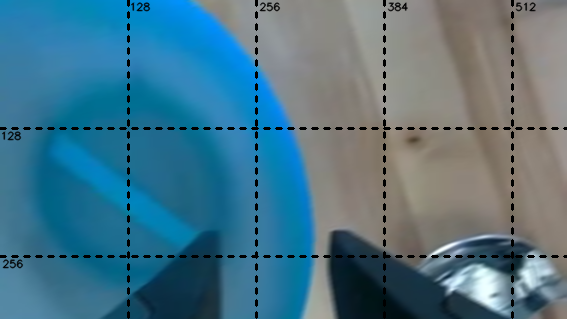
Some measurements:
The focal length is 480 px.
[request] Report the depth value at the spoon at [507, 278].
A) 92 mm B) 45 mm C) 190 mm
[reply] C) 190 mm
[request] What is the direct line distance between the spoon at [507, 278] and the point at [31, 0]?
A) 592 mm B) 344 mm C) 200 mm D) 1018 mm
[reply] C) 200 mm
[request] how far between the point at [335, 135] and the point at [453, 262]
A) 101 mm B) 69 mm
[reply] B) 69 mm
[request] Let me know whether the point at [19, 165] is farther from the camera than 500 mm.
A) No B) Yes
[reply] A) No
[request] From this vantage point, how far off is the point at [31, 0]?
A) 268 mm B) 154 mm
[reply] B) 154 mm
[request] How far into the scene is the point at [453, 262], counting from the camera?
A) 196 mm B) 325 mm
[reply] A) 196 mm
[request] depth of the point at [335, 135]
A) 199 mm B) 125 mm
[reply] A) 199 mm
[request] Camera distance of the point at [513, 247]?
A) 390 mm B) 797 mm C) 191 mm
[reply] C) 191 mm
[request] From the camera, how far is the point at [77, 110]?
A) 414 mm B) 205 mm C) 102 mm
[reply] B) 205 mm
